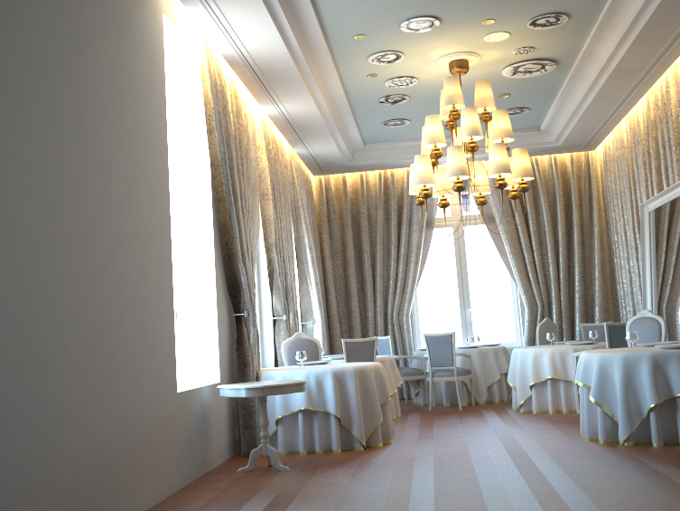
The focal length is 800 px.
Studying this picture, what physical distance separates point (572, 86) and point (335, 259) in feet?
18.0

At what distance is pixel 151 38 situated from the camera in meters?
6.57

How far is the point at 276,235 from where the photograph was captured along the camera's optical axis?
10.7m

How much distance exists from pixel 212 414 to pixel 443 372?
494cm

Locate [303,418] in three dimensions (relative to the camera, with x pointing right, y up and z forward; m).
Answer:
(-0.37, -1.63, 8.11)

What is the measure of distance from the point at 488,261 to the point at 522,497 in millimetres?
15707

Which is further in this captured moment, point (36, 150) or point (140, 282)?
point (140, 282)

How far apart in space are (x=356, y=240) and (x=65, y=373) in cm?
1019

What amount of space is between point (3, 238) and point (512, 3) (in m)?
5.78

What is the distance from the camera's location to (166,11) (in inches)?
277

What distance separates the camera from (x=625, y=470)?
245 inches

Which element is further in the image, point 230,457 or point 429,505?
point 230,457

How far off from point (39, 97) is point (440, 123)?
5.50 meters

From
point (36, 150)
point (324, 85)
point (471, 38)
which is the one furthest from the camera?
point (324, 85)

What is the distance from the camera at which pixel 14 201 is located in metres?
4.15

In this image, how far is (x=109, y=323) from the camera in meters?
5.30

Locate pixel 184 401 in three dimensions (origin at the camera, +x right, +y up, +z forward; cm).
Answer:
(-132, -123, 679)

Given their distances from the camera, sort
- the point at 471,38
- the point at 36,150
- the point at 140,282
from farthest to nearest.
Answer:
the point at 471,38, the point at 140,282, the point at 36,150

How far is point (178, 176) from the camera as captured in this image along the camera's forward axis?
8206 mm

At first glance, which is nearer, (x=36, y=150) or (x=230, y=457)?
(x=36, y=150)

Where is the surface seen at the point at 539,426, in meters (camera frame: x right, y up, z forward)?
(2.25, -1.92, 9.20)

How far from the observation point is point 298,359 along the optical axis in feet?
29.4

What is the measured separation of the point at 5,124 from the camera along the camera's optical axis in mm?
4107
